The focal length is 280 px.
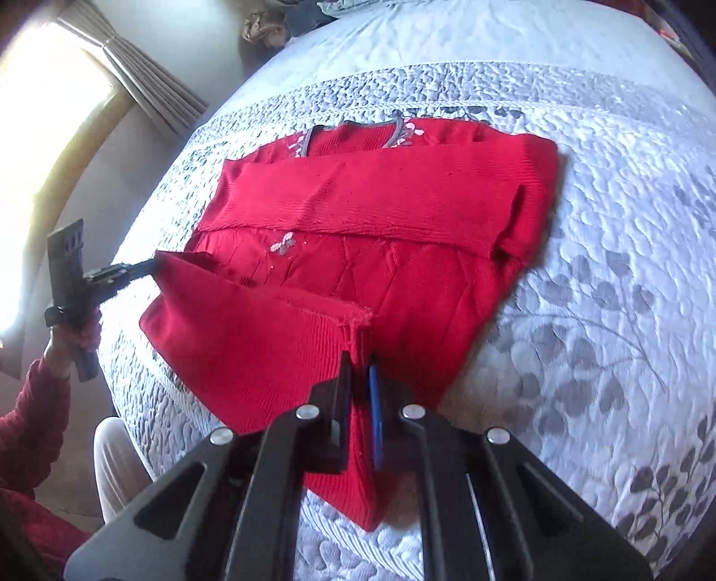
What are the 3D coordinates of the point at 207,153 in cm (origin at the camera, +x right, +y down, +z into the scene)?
(-36.2, -34.1, 52.9)

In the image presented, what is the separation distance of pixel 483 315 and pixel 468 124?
0.214 metres

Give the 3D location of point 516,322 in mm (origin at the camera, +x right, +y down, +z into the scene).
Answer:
(108, 19, 166)

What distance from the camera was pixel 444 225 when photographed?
20.8 cm

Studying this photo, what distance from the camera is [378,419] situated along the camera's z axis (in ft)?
0.248

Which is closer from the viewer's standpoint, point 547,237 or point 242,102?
point 547,237

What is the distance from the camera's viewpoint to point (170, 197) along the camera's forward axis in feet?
1.703

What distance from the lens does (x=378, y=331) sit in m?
0.206

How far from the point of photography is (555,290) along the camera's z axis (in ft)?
0.527

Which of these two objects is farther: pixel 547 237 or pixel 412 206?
pixel 412 206

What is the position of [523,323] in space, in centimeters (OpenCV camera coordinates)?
(11.3, 2.0, 16.2)

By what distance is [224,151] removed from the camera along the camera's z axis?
1.585 feet

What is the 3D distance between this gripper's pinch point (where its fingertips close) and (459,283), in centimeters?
10.7

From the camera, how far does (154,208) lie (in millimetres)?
548

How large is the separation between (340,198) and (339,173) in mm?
43

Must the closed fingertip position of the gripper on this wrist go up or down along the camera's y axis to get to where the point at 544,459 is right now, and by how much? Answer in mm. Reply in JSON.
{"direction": "down", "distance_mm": 65}

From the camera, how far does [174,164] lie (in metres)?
0.620

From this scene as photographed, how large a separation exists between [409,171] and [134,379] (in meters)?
0.477

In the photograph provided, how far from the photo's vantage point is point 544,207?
179 millimetres

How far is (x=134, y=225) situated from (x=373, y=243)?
2.439ft

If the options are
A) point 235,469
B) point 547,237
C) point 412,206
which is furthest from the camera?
point 412,206

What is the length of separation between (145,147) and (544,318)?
4.714 feet

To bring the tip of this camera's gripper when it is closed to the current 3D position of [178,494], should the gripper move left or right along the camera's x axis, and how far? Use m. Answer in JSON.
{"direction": "left", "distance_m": 0.046}

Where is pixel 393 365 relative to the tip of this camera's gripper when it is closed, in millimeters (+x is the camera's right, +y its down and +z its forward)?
(24, 14, 63)

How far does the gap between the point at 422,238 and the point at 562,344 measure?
13.6 cm

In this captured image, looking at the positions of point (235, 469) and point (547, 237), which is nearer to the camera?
point (235, 469)

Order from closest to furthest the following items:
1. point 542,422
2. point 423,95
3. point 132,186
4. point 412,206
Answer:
point 542,422 → point 412,206 → point 423,95 → point 132,186
